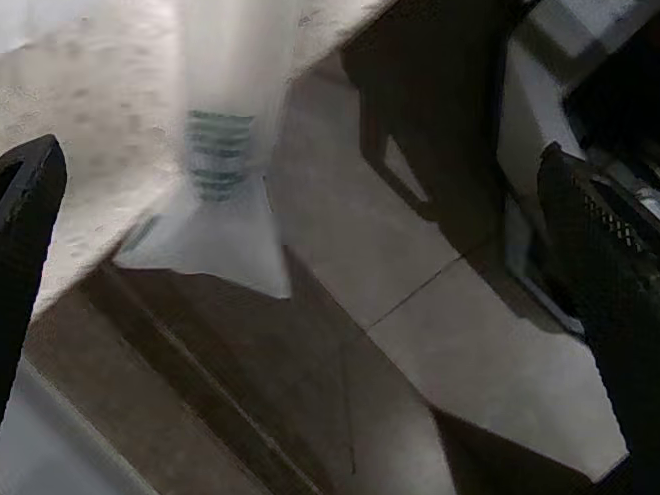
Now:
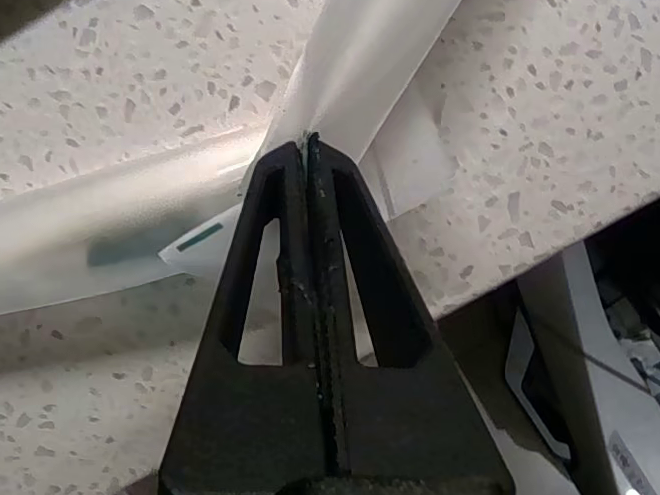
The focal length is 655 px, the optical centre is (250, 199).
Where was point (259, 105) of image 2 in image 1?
out of view
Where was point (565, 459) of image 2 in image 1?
[581, 334]
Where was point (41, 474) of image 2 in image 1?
out of view
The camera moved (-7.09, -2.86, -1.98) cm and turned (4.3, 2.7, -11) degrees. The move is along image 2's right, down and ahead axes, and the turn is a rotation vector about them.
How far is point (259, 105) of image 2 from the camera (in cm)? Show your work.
In image 1: out of view, so can't triangulate
Depth by eye: about 17.0 cm
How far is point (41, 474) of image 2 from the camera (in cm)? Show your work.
In image 1: out of view, so can't triangulate
Depth by eye: about 18.6 cm
